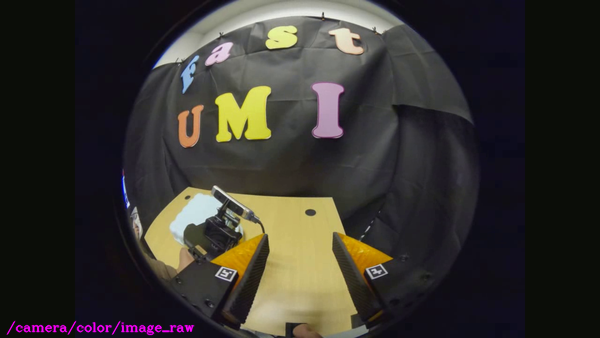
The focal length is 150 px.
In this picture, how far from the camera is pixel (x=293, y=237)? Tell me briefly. The image puts pixel (x=293, y=237) at a depth of 631 mm.
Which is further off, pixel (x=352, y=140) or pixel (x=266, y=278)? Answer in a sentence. Between pixel (x=352, y=140) and pixel (x=266, y=278), the greater distance from the camera belongs to pixel (x=352, y=140).
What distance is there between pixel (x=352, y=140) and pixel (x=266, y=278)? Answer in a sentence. A string stretched from pixel (x=352, y=140) to pixel (x=266, y=278) would measure 830 mm.
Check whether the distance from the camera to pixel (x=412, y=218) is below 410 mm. nope
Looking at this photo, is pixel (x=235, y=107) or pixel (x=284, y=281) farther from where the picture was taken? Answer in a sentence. Of pixel (x=235, y=107) and pixel (x=284, y=281), the more distant from the viewpoint is pixel (x=235, y=107).
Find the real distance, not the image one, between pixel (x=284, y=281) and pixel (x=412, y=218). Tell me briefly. The distance separating pixel (x=284, y=281) and pixel (x=412, y=218) is roughly 832 mm.
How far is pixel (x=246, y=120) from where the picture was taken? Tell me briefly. Pixel (x=246, y=120) has a depth from the camera of 715 mm.
